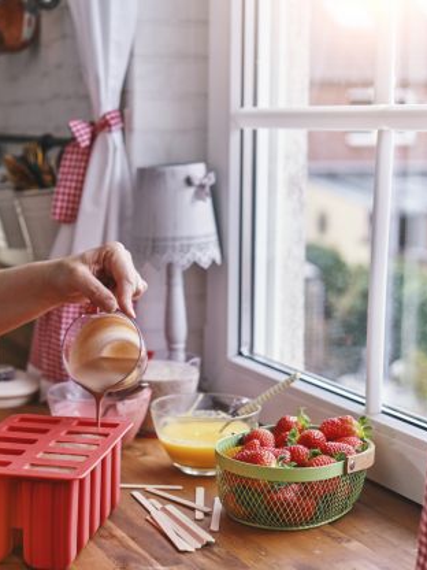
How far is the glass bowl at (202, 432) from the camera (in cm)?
159.2
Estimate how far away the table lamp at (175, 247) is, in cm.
181.3
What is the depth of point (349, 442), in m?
1.363
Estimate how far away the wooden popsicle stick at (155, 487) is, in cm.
148.5
